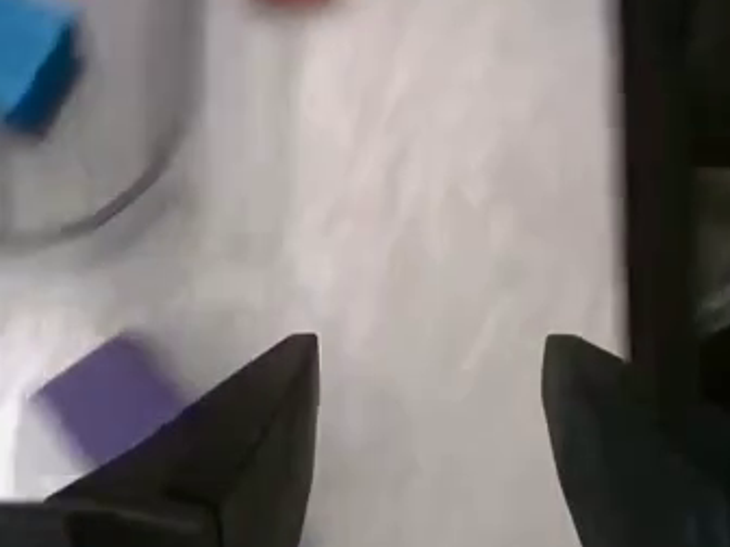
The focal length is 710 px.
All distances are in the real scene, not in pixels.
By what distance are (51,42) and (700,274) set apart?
0.630ft

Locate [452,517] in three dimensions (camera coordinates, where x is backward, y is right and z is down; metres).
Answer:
(-0.191, 0.023, 0.065)

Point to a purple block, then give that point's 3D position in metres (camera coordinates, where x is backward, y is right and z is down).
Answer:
[114, 400], at (-0.165, -0.059, 0.030)

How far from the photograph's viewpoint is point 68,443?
16.4cm

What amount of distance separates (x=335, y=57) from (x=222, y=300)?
7.5 cm

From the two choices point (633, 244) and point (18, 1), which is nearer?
point (18, 1)

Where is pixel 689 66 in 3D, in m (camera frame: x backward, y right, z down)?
(-0.222, 0.102, -0.066)

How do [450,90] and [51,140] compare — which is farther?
[450,90]

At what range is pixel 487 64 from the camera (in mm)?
208

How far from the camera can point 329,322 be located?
0.19 m

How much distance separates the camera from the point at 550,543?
19.7 centimetres

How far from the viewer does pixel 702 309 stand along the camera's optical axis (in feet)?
0.71

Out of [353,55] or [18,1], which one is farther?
[353,55]

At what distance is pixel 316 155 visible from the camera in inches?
7.59

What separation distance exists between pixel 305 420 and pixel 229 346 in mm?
92

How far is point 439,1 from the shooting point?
206mm

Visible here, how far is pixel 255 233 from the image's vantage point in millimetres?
186

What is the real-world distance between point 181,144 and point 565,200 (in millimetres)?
112
